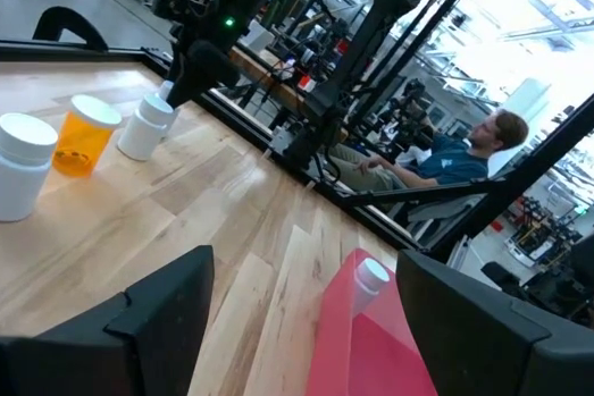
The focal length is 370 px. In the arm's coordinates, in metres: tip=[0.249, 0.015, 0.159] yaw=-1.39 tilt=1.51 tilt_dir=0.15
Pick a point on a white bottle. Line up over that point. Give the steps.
White bottle: at (16, 165)
Spot straight below the gripper: below the image
Gap right in the image ≈ -0.146 m
Gap up in the image ≈ 0.137 m
Image right, in the arm's axes = (cos(yaw), sin(yaw)) = (cos(-1.39), sin(-1.39)) = (0.180, -0.984)
Image up, in the arm's axes = (-sin(yaw), cos(yaw)) = (0.984, 0.180)
Move = gap right · image right + gap up · image up = -0.146 · (0.180, -0.984) + 0.137 · (0.984, 0.180) = (0.109, 0.168) m
New position = tip + move = (0.249, 0.015) + (0.109, 0.168) = (0.358, 0.183) m
Distance to move = √(0.109² + 0.168²) = 0.200 m
Lined up already (within 0.02 m)? 0.200 ≥ 0.02, so no
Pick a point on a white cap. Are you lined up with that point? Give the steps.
White cap: at (91, 108)
Spot straight below the gripper: below the image
Gap right in the image ≈ -0.152 m
Gap up in the image ≈ 0.241 m
Image right, in the arm's axes = (cos(yaw), sin(yaw)) = (cos(-1.39), sin(-1.39)) = (0.180, -0.984)
Image up, in the arm's axes = (-sin(yaw), cos(yaw)) = (0.984, 0.180)
Move = gap right · image right + gap up · image up = -0.152 · (0.180, -0.984) + 0.241 · (0.984, 0.180) = (0.210, 0.193) m
New position = tip + move = (0.249, 0.015) + (0.210, 0.193) = (0.459, 0.208) m
Distance to move = √(0.210² + 0.193²) = 0.285 m
Lined up (within 0.02 m)? 0.285 ≥ 0.02, so no
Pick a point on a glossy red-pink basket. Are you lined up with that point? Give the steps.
Glossy red-pink basket: at (369, 371)
Spot straight below the gripper: below the image
Gap right in the image ≈ 0.216 m
Gap up in the image ≈ 0.190 m
Image right, in the arm's axes = (cos(yaw), sin(yaw)) = (cos(-1.39), sin(-1.39)) = (0.180, -0.984)
Image up, in the arm's axes = (-sin(yaw), cos(yaw)) = (0.984, 0.180)
Move = gap right · image right + gap up · image up = 0.216 · (0.180, -0.984) + 0.190 · (0.984, 0.180) = (0.226, -0.178) m
New position = tip + move = (0.249, 0.015) + (0.226, -0.178) = (0.475, -0.163) m
Distance to move = √(0.226² + (-0.178)²) = 0.288 m
Lined up (within 0.02 m)? 0.288 ≥ 0.02, so no
